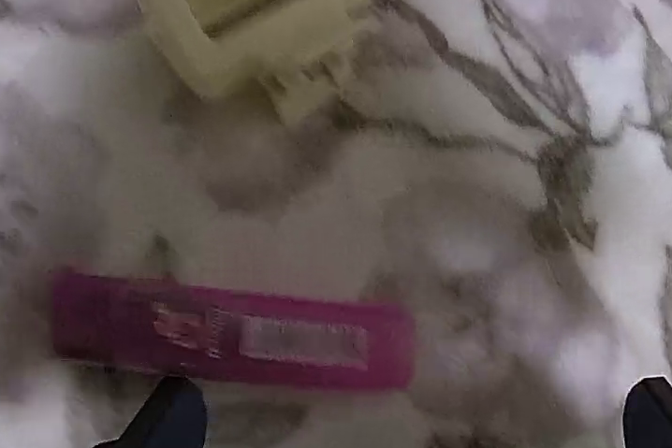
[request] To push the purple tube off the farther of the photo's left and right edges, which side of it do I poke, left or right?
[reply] left
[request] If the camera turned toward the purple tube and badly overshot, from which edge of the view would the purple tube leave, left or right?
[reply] right
